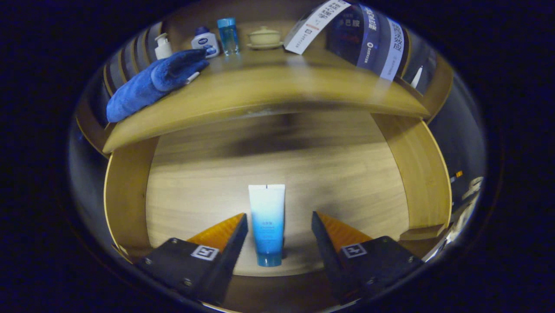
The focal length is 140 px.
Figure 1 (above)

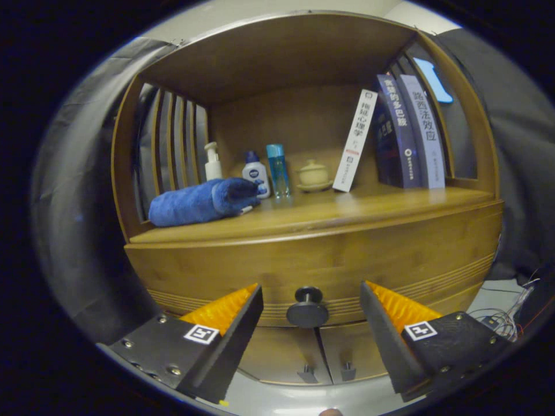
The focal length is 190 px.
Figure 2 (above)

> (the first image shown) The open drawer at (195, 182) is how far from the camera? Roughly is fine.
Roughly 190 mm.
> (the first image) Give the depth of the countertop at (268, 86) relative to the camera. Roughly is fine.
119 mm or so.
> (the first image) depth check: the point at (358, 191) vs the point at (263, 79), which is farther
The point at (358, 191) is the more distant one.
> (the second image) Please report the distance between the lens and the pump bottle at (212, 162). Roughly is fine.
The pump bottle at (212, 162) sits about 437 mm away.
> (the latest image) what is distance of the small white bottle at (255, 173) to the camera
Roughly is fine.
Close to 452 mm.
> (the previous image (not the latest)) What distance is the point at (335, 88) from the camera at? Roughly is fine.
Close to 122 mm.
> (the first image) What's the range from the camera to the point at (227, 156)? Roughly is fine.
The camera is 213 mm from the point at (227, 156).
